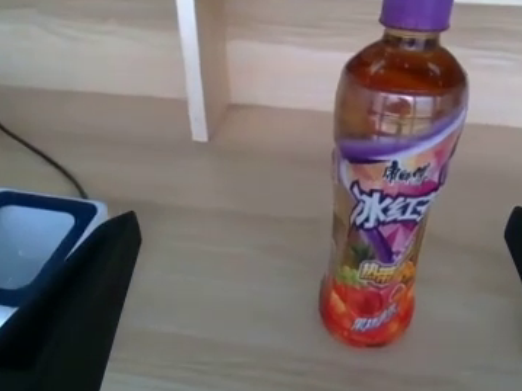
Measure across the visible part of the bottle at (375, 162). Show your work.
Actual size ≈ 5.5 cm
Edge pixels: (333, 159), (449, 168)
Apparent size = √((449 - 333)² + (168 - 159)²) = 116 px
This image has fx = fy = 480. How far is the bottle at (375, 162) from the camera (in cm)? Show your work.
Depth = focal length · actual size / apparent size = 480 · 5.5 / 116 = 22.8 cm
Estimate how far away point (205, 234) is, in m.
0.410
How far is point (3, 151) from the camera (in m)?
0.514
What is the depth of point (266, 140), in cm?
53.4
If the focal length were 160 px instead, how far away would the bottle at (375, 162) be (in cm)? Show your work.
Depth = focal length · actual size / apparent size = 160 · 5.5 / 116 = 7.6 cm
